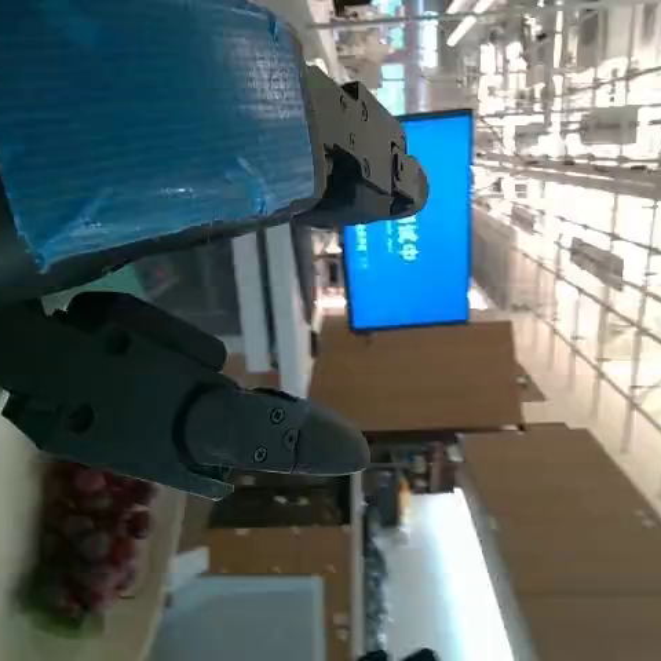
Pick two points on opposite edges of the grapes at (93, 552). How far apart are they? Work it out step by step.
Actual size ≈ 6.3 cm
Opposite edges: (37, 540), (138, 563)
Apparent size = √((138 - 37)² + (563 - 540)²) = 104 px
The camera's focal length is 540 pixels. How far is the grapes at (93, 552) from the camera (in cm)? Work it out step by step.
Distance from the camera = focal length × actual size / apparent size = 540 × 6.3 / 104 = 32.7 cm
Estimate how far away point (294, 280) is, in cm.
137.2
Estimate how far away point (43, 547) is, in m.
0.334
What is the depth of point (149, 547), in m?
0.406
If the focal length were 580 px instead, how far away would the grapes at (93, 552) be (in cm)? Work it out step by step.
Distance from the camera = focal length × actual size / apparent size = 580 × 6.3 / 104 = 35.1 cm
